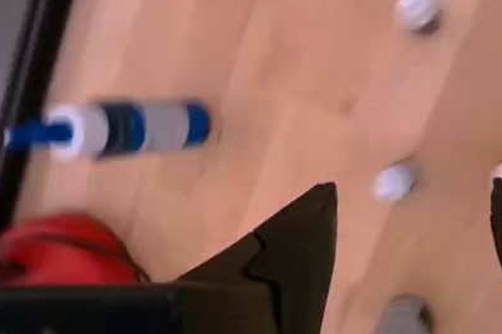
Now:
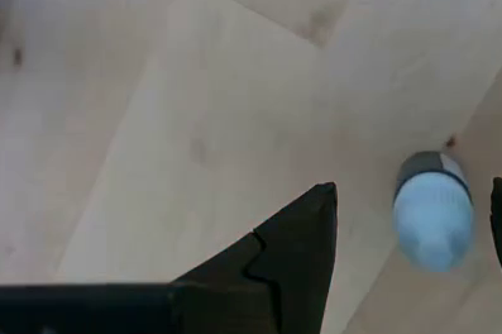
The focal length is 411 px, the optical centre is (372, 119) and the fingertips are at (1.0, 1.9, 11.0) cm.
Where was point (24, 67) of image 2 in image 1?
[221, 141]
